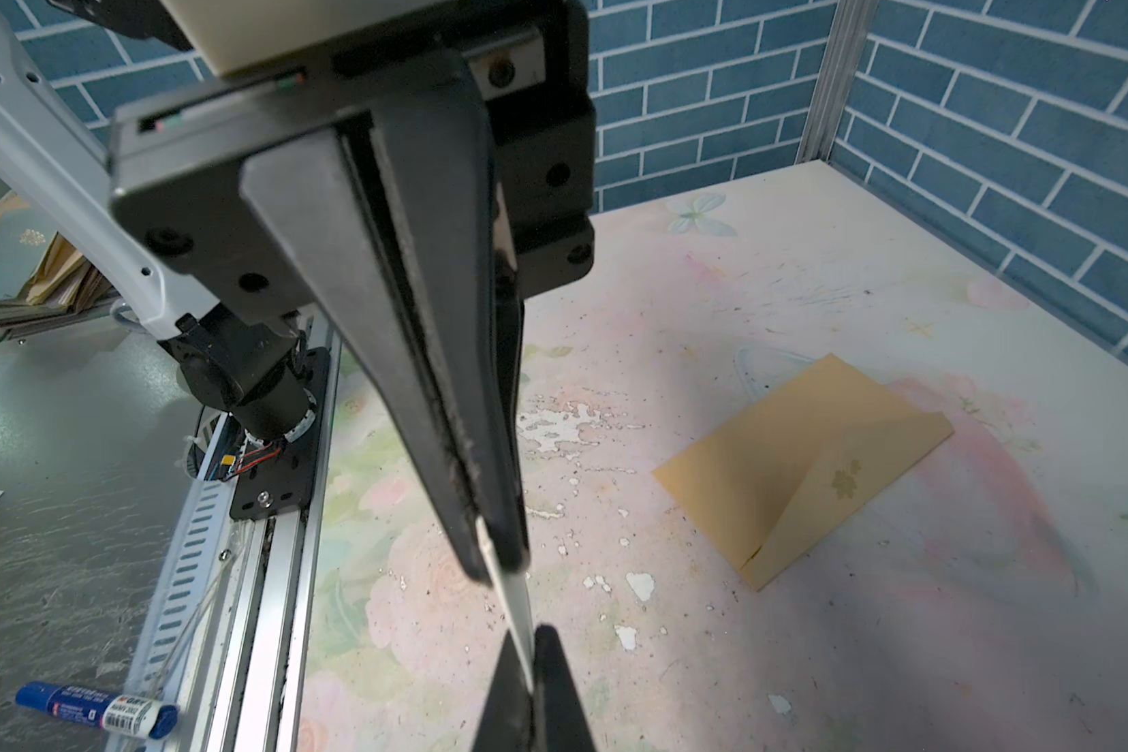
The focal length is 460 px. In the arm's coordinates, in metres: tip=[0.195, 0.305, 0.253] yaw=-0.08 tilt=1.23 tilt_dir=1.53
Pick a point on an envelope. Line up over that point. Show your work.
Envelope: pixel (766, 483)
Where the gripper would land: (520, 651)
Error right in the image ≈ 0.173 m
Error up in the image ≈ 0.175 m
Image right, in the arm's axes = (cos(yaw), sin(yaw)) = (cos(-0.08), sin(-0.08)) = (0.997, -0.080)
Image up, in the arm's axes = (-sin(yaw), cos(yaw)) = (0.080, 0.997)
Move = error right × image right + error up × image up = 0.173 × (0.997, -0.080) + 0.175 × (0.080, 0.997) = (0.186, 0.161) m
Goal = tip + move = (0.195, 0.305) + (0.186, 0.161) = (0.381, 0.466) m
Length of the move = √(0.186² + 0.161²) = 0.246 m
Lined up before the move (within 0.02 m)? 0.246 ≥ 0.02, so no
